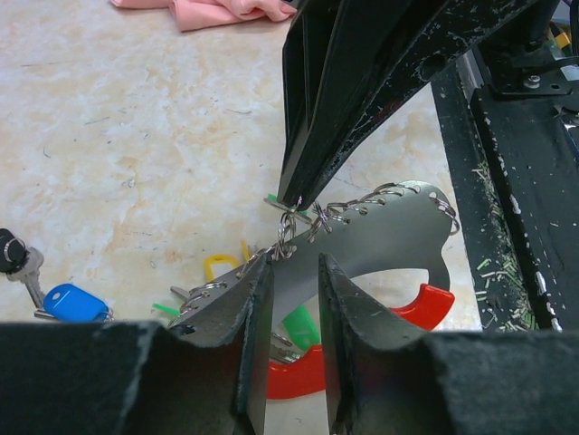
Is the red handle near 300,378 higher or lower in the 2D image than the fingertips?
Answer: lower
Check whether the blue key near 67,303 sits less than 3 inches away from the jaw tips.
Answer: no
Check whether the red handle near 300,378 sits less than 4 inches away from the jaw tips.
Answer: yes
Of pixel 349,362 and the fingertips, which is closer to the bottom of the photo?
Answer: pixel 349,362
